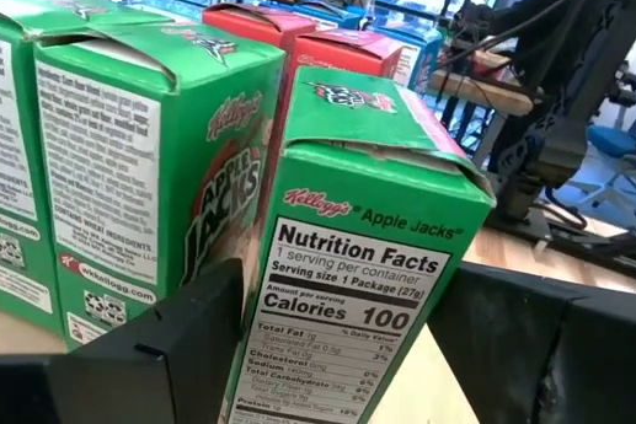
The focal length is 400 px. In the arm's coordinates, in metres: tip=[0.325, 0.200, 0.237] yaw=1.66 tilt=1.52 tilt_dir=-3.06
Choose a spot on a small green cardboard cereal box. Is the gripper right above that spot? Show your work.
Small green cardboard cereal box: at (357, 264)
Going straight down, the gripper lands at: (329, 275)
Gap right in the picture: about 0.000 m
Gap up in the picture: about -0.025 m (measured in the arm's xy plane; from this camera angle, the point appears above the landing spot)
Picture right, in the arm's axes = (cos(yaw), sin(yaw)) = (cos(1.66), sin(1.66)) = (-0.089, 0.996)
Picture up, in the arm's axes = (-sin(yaw), cos(yaw)) = (-0.996, -0.089)
Move = gap right * picture right + gap up * picture up = 0.000 * (-0.089, 0.996) + (-0.025) * (-0.996, -0.089) = (0.025, 0.002) m
Target = tip + move = (0.325, 0.200) + (0.025, 0.002) = (0.350, 0.202) m
Distance to move = sqrt(0.025^2 + 0.002^2) = 0.025 m
Lined up (within 0.02 m)? 0.025 >= 0.02, so no
